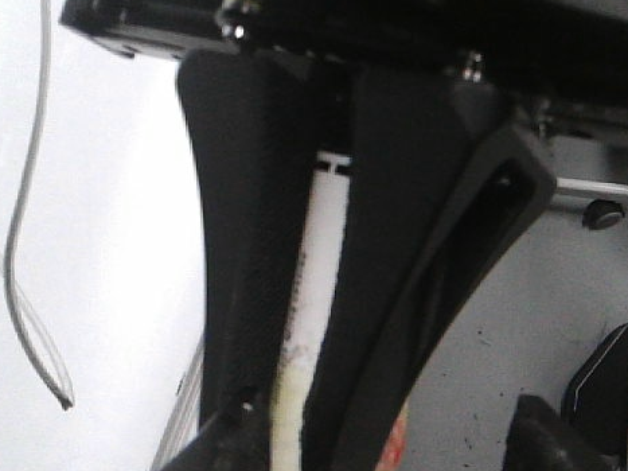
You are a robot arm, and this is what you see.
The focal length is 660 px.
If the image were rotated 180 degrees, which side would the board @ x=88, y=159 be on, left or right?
Right.

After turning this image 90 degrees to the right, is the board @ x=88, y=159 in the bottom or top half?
Top.

